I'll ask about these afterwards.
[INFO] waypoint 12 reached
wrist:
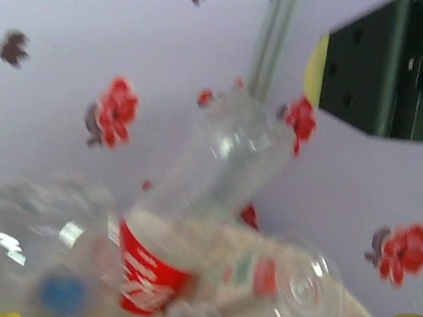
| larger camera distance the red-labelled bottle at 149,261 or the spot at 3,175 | The spot at 3,175. |
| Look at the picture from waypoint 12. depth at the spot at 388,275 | 0.642 m. |
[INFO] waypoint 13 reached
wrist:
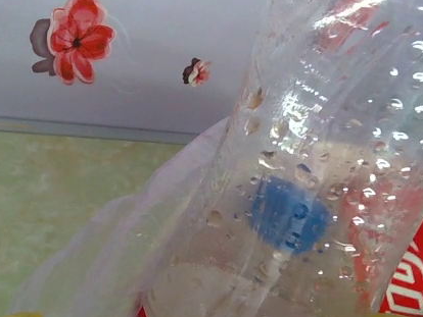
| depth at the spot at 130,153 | 0.531 m. |
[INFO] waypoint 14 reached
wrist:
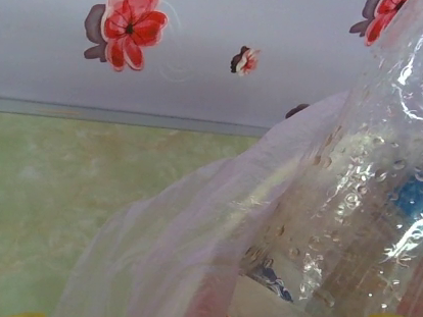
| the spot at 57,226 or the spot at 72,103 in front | The spot at 57,226. |
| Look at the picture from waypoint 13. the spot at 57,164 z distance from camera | 0.474 m. |
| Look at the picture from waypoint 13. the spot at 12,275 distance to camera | 0.373 m. |
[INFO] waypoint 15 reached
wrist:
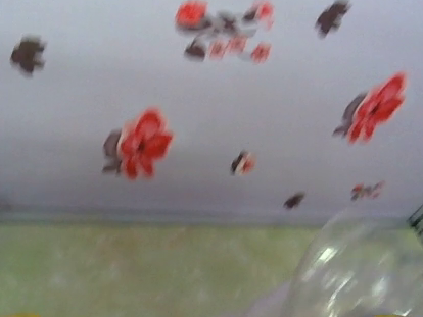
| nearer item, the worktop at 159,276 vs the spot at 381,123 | The worktop at 159,276. |
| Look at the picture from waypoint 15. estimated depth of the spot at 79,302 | 0.456 m. |
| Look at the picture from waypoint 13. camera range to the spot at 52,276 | 0.383 m. |
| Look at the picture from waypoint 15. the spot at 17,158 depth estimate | 0.491 m. |
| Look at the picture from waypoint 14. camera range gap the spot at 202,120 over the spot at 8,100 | 0.103 m. |
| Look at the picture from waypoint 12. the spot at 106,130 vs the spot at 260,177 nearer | The spot at 260,177. |
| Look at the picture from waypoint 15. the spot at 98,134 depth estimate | 0.496 m. |
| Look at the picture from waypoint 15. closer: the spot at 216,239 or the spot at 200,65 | The spot at 200,65. |
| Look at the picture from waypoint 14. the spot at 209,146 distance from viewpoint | 0.550 m. |
